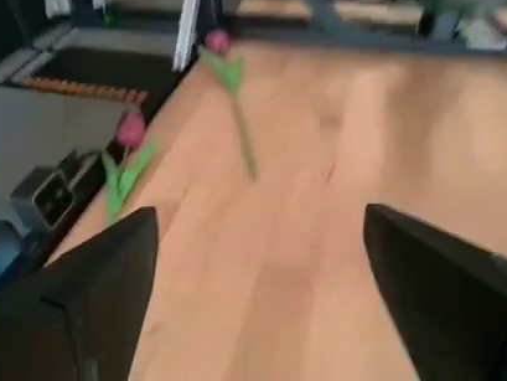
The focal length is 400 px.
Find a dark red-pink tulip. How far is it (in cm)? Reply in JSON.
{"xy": [130, 130], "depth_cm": 47.3}
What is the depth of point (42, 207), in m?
0.37
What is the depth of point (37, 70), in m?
2.61
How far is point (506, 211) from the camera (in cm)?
36.9
